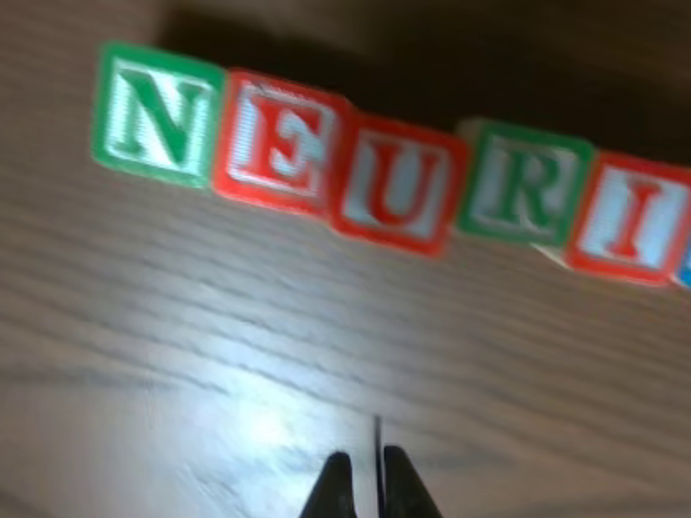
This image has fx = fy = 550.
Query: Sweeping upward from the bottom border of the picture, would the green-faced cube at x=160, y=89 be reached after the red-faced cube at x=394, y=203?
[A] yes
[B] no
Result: A
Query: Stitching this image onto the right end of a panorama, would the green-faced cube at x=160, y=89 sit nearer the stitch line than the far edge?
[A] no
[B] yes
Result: B
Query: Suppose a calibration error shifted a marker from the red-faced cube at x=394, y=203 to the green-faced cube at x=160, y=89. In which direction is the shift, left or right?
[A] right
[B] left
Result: B
